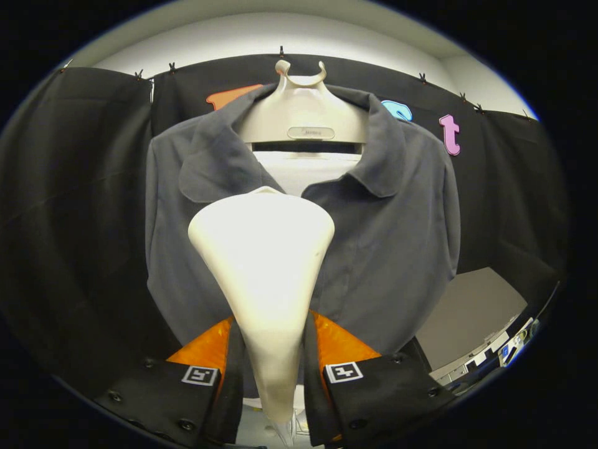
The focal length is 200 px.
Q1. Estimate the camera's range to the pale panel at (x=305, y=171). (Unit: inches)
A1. Approximately 7.9 inches.

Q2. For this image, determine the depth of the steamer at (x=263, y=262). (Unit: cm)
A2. The depth is 11.4 centimeters.

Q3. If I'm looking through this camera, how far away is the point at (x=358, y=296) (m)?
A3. I'd estimate 0.219 meters.

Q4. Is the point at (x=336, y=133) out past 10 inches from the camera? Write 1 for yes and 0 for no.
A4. 0

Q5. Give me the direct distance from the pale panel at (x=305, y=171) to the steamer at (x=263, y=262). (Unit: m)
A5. About 0.126 meters, straight-line.

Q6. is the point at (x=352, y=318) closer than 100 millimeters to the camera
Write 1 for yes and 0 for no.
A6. 0

